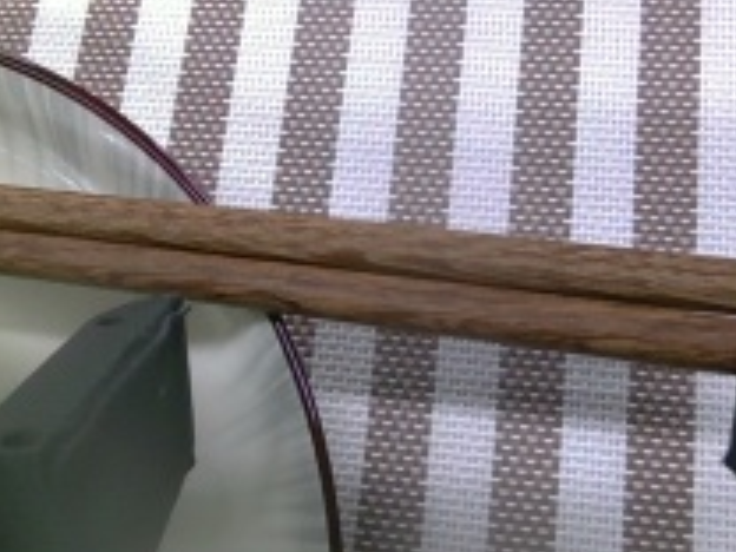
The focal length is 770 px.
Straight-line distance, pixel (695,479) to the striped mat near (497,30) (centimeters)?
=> 9.2cm
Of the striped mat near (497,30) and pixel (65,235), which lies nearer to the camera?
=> Pixel (65,235)
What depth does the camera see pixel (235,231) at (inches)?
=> 4.3in
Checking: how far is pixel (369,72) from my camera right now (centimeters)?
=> 15.3cm
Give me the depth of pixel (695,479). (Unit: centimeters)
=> 12.9cm
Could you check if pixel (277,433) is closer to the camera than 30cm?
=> Yes
